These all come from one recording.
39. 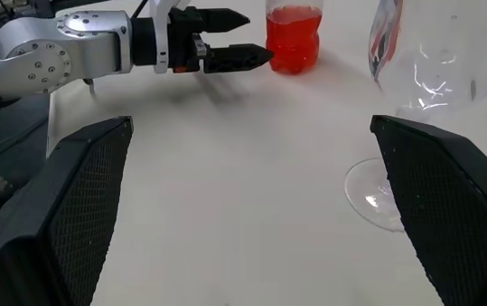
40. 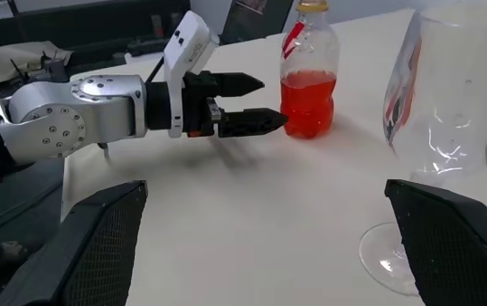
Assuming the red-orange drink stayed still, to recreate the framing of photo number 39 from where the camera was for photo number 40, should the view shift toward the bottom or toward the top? Toward the bottom
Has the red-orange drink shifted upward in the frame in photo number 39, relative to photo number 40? Yes
